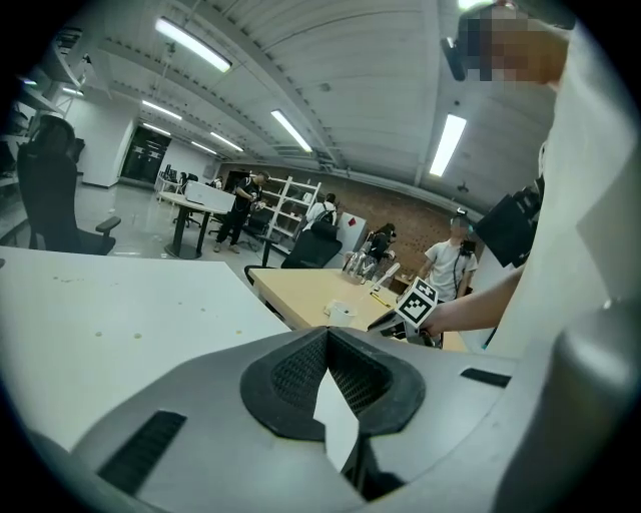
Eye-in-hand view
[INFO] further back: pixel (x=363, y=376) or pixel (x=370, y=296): pixel (x=370, y=296)
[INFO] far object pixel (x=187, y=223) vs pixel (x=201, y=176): pixel (x=201, y=176)
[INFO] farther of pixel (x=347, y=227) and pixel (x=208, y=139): pixel (x=208, y=139)
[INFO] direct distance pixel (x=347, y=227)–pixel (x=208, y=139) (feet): 19
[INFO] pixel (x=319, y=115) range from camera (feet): 7
